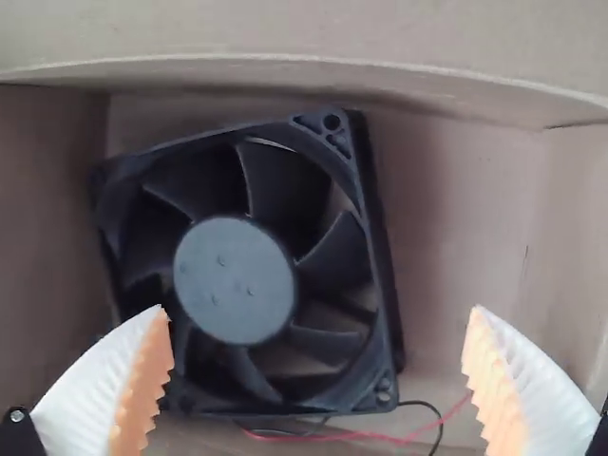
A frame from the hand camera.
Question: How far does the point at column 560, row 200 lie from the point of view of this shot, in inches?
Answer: 5 inches

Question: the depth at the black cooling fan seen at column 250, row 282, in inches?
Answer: 6 inches

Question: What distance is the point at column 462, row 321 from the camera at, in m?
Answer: 0.17 metres

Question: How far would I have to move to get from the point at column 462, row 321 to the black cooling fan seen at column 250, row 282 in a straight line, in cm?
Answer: 7 centimetres

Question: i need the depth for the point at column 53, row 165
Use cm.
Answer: 16 centimetres

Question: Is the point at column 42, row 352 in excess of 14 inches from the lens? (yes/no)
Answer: no

